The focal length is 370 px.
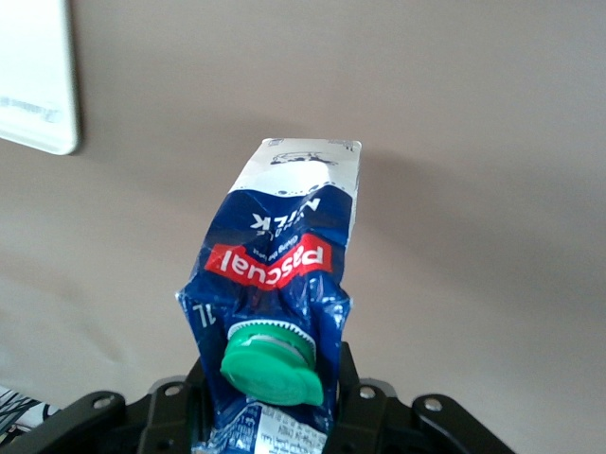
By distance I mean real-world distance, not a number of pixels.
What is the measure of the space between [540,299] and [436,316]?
0.116m

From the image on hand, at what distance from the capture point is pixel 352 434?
9.0 centimetres

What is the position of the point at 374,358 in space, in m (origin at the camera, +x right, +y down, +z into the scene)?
(0.096, 0.182, 0.509)

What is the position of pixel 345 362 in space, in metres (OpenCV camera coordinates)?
(0.015, 0.050, 0.135)

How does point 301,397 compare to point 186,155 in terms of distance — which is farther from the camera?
point 186,155

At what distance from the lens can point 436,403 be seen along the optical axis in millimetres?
106

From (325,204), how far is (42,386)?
89.0 cm

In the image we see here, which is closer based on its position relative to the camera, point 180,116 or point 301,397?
point 301,397

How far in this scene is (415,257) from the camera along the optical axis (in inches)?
16.75

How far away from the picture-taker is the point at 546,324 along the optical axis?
422 millimetres

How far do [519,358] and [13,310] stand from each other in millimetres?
828

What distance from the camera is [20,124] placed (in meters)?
0.463

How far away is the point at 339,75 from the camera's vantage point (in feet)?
1.175

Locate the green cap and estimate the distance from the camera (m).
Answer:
(269, 361), 0.112 m

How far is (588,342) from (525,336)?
66mm

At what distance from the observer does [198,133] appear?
0.422 metres

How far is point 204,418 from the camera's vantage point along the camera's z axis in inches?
5.04

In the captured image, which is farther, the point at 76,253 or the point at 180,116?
the point at 76,253
